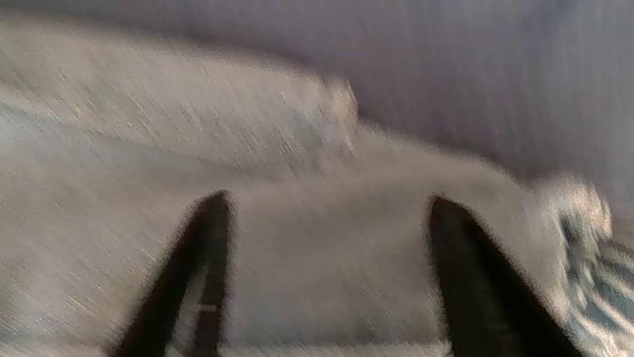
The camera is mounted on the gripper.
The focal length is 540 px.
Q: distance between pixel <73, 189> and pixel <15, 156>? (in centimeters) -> 2 cm.
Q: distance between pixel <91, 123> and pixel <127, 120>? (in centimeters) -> 1 cm.
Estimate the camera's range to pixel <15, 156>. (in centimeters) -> 13 cm.
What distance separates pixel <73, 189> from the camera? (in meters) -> 0.14 m.
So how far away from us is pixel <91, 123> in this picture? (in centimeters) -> 14 cm.
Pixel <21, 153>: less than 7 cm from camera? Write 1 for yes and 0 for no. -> 0
